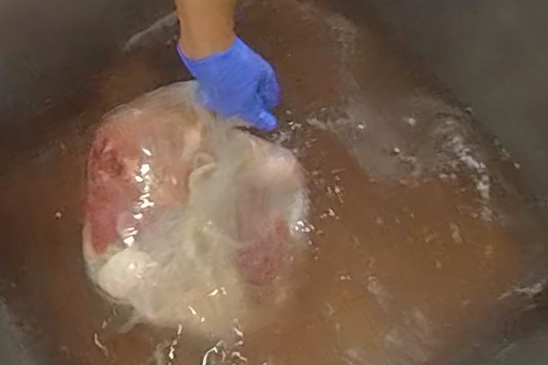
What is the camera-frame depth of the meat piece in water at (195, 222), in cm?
66.0
